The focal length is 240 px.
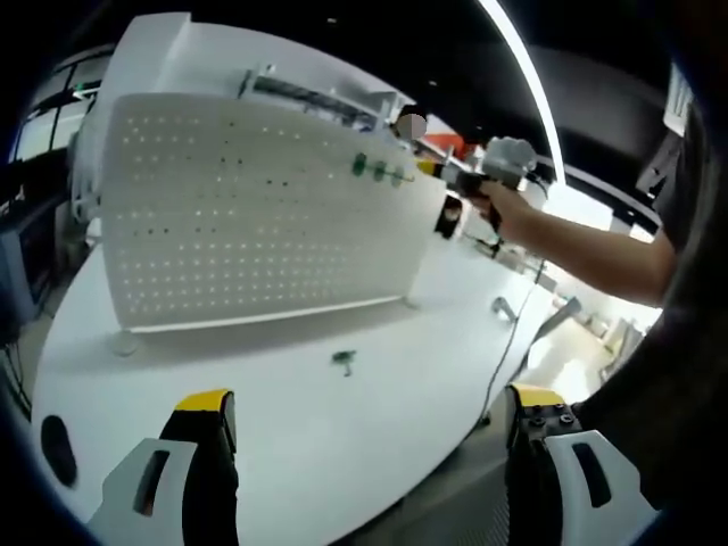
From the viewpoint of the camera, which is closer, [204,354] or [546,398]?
[546,398]

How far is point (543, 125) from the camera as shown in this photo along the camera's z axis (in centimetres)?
233.4

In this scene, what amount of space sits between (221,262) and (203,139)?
0.629 feet

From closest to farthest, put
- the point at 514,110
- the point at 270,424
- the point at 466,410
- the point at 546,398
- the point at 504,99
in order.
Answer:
the point at 546,398 → the point at 270,424 → the point at 466,410 → the point at 504,99 → the point at 514,110

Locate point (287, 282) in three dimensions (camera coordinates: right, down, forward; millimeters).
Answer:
(-149, 8, 431)

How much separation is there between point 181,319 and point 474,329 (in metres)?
0.71

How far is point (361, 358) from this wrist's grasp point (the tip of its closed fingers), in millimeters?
313

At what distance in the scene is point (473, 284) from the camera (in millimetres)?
1040

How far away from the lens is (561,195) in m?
3.65

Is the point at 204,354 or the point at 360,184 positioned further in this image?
the point at 360,184

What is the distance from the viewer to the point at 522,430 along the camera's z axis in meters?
0.06

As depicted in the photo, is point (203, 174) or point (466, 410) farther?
point (466, 410)

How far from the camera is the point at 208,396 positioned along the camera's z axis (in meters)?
0.08

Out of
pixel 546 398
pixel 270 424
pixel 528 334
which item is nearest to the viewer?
pixel 546 398

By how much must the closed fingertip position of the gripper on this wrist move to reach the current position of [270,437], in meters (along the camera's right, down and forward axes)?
(-0.118, 0.146, 0.109)

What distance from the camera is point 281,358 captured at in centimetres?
36.2

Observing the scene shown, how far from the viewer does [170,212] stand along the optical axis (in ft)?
0.80

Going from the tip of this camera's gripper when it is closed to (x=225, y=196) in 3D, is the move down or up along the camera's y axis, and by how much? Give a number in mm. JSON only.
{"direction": "up", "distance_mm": 168}

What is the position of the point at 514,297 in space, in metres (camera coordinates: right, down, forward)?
(0.748, 0.097, 1.066)

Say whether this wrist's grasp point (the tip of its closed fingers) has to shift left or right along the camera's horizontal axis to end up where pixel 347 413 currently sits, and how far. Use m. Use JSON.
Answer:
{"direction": "left", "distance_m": 0.026}

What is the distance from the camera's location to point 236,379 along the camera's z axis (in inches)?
11.51

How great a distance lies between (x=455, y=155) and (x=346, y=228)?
15.308ft

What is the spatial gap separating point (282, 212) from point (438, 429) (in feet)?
1.38

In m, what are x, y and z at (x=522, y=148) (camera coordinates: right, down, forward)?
(0.211, -0.176, 0.244)

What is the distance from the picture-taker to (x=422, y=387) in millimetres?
392

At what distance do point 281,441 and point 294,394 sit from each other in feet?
0.27

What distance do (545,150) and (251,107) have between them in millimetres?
4845
